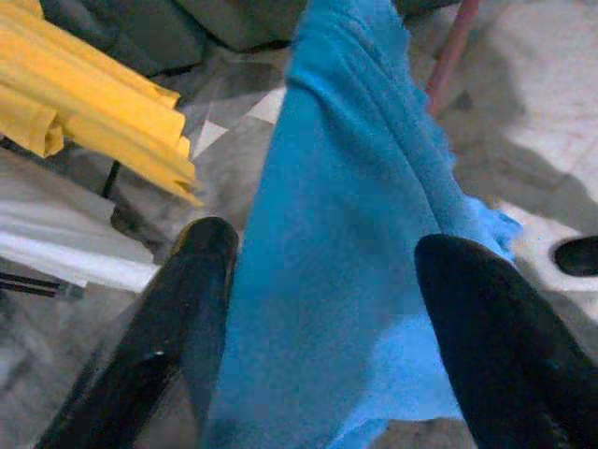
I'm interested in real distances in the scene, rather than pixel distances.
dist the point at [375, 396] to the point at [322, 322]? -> Around 3.4 centimeters.
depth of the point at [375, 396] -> Its depth is about 11.5 centimeters.
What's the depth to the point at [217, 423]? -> That's 8.1 centimeters.
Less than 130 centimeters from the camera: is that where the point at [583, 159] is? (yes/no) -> Yes
